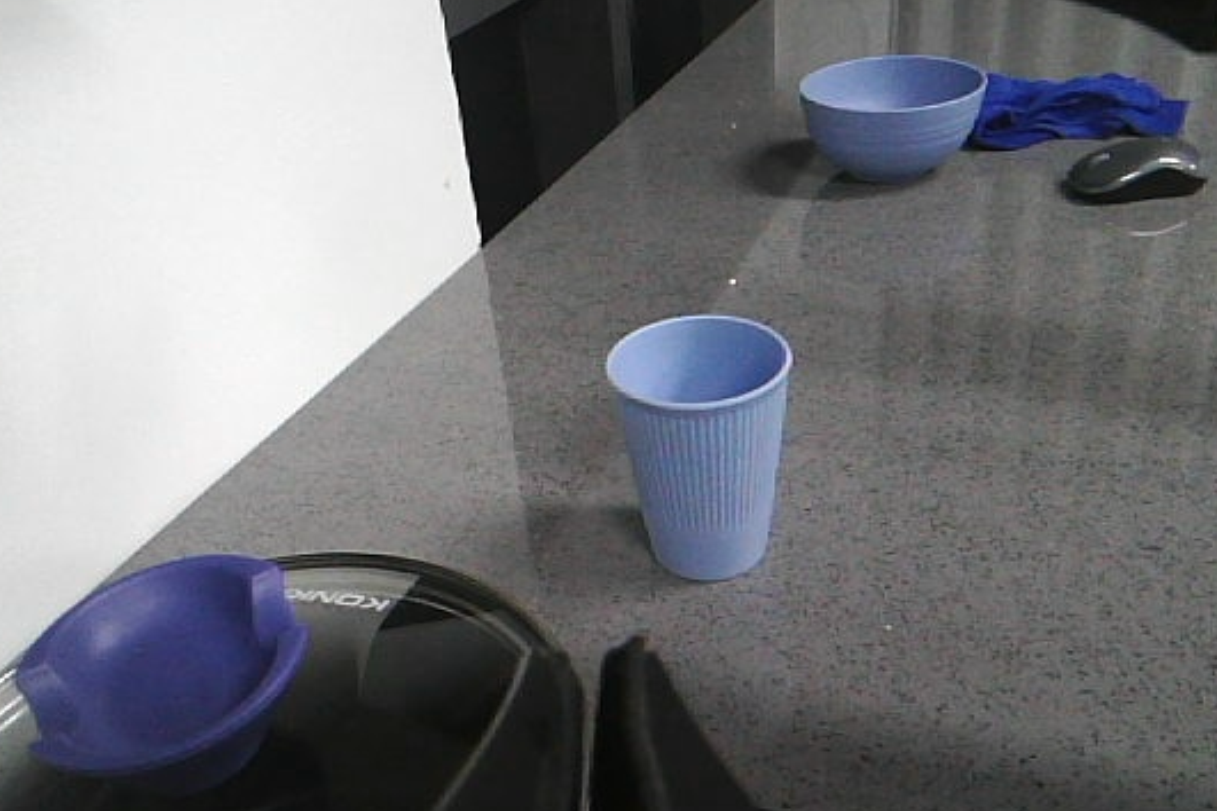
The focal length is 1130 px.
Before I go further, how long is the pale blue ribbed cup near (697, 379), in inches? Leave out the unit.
4.9
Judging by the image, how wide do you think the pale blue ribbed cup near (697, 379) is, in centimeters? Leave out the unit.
6.7
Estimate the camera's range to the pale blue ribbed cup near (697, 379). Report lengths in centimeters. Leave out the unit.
54.3
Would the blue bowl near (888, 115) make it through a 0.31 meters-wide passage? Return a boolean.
True
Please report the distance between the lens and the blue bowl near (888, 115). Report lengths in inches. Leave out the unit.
33.5
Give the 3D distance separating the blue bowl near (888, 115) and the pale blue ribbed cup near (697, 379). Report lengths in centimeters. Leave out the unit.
40.8
